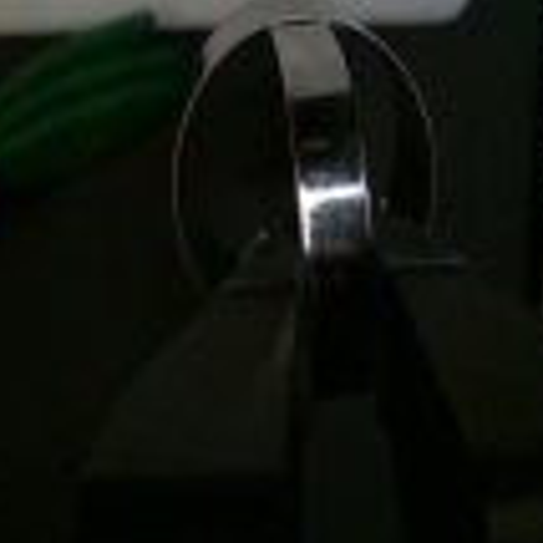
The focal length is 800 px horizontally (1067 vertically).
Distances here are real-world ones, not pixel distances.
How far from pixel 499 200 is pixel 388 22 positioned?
2.07 inches

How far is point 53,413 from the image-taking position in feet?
0.80

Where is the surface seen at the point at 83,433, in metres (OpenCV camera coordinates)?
(-0.056, 0.036, 0.247)

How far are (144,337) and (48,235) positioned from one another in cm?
3.6

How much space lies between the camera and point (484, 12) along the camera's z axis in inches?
8.71

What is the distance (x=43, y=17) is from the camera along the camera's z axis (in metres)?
0.21

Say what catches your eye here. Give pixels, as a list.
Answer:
- metal cutter [312, 109]

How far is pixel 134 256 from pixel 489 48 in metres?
0.11

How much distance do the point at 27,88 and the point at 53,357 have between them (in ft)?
0.21

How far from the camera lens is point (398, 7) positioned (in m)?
0.22

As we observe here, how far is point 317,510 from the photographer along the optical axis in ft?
0.85

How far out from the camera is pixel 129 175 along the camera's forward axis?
0.753 feet

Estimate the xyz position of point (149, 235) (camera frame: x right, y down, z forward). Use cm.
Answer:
(-3.5, -0.8, 23.4)

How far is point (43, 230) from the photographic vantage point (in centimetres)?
23.2

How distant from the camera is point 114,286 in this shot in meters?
0.24
